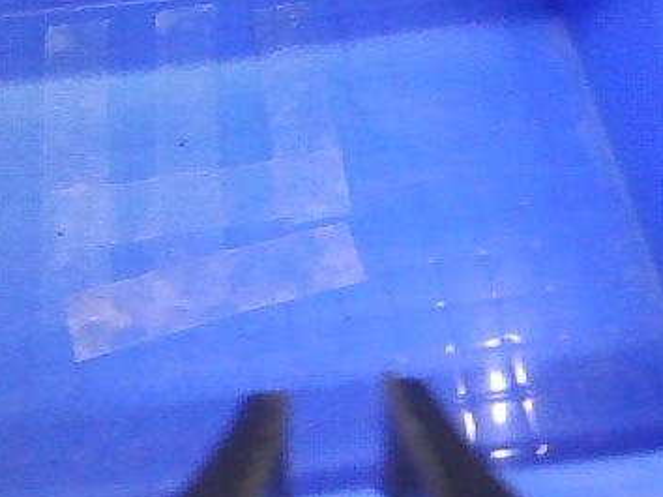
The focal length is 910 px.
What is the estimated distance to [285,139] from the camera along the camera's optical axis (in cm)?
41.9

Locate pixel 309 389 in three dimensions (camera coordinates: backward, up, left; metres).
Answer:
(-0.364, -0.055, 0.008)

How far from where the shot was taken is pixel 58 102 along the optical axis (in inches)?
16.96

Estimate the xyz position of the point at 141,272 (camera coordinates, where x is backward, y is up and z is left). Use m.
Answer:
(-0.389, -0.010, 0.080)

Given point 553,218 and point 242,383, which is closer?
point 242,383

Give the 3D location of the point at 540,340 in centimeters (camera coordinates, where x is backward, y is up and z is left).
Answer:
(-37.1, -3.7, -8.4)

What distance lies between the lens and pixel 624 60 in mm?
385

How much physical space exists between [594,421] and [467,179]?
4.59 inches

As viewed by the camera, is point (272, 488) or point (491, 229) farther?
point (491, 229)

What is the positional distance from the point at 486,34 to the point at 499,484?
15.02 inches

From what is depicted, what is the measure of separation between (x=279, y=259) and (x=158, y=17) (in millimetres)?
149

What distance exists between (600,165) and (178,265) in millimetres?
191

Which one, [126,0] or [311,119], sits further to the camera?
[126,0]

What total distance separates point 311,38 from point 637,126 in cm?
16.0

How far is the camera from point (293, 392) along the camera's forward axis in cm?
36.4

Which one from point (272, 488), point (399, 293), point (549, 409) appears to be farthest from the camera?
point (399, 293)

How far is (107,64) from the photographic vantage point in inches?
17.31

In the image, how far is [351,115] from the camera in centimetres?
42.5

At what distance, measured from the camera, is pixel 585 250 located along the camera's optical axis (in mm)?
389

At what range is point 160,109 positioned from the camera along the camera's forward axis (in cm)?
42.8

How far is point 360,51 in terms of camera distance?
1.448 feet

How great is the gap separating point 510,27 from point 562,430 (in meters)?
0.20

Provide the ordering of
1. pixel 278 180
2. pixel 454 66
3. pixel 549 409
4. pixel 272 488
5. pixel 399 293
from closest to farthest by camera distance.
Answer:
1. pixel 272 488
2. pixel 549 409
3. pixel 399 293
4. pixel 278 180
5. pixel 454 66
